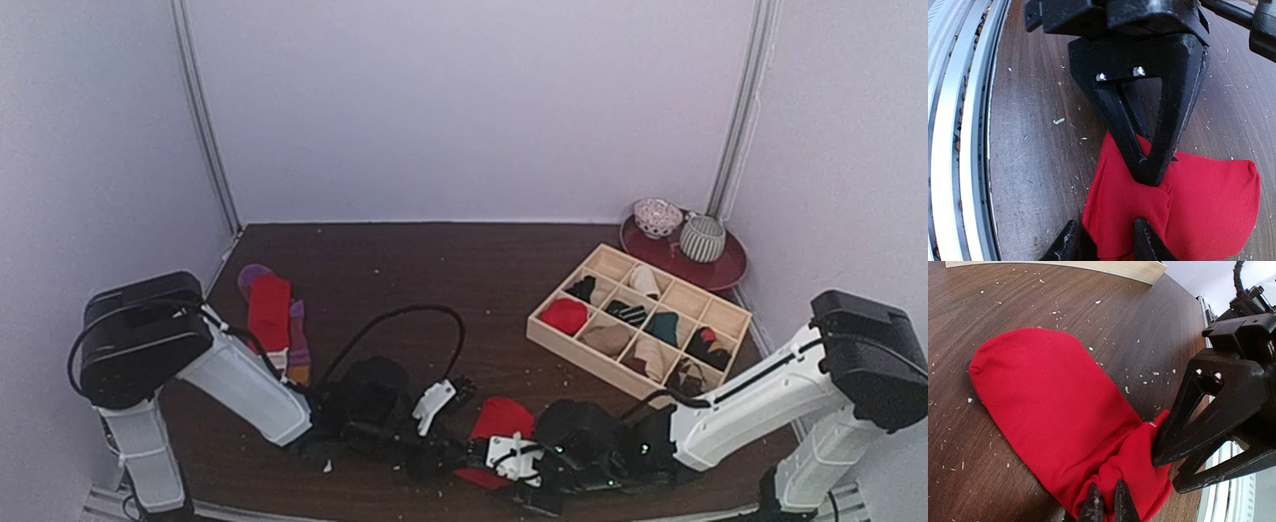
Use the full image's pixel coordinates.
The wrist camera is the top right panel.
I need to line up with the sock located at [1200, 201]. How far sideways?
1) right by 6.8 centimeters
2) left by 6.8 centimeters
1
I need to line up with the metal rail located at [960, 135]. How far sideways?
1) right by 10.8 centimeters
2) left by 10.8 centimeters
2
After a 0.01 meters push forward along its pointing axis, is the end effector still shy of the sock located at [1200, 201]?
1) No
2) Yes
2
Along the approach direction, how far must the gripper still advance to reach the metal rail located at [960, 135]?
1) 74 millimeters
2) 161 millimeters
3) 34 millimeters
3
